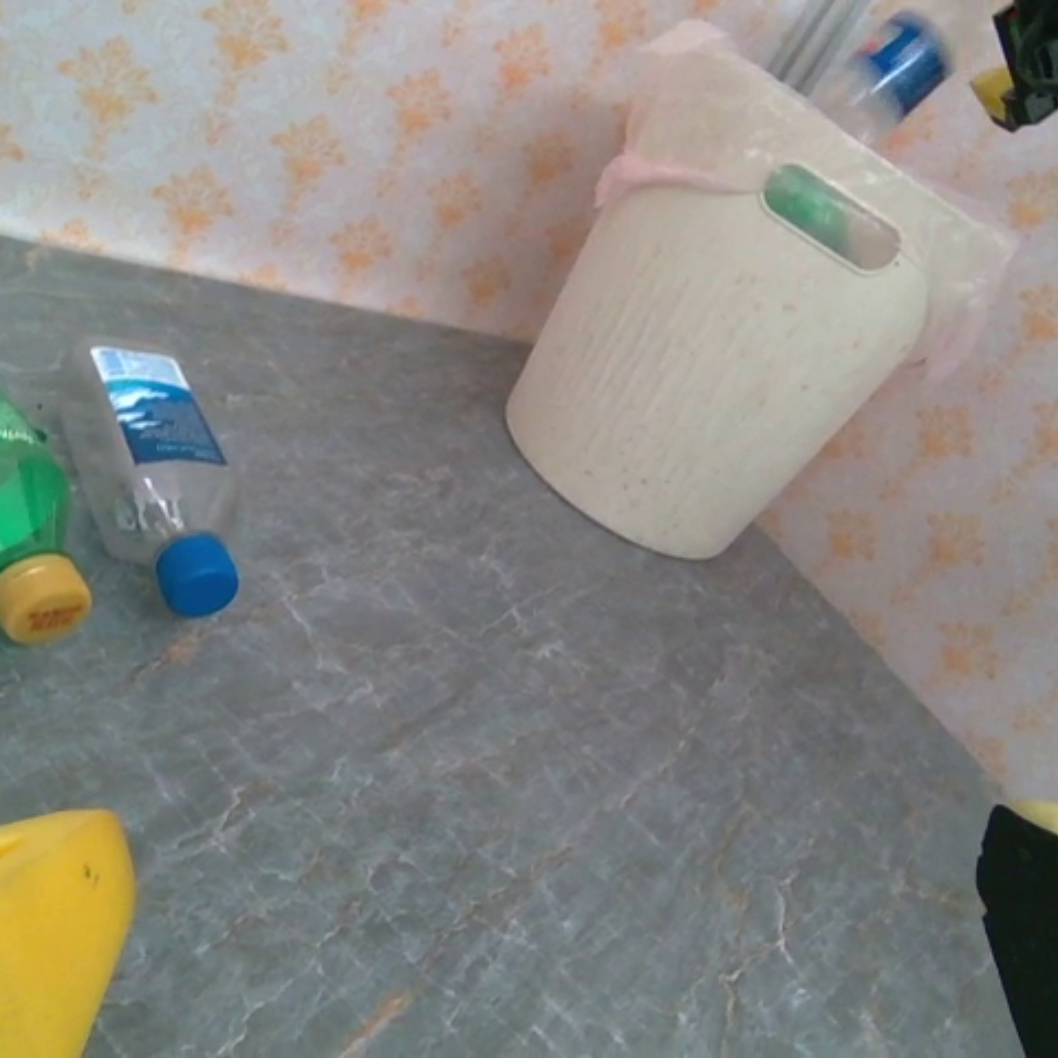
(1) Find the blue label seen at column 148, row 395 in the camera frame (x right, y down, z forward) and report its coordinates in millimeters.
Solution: (-178, -62, 394)
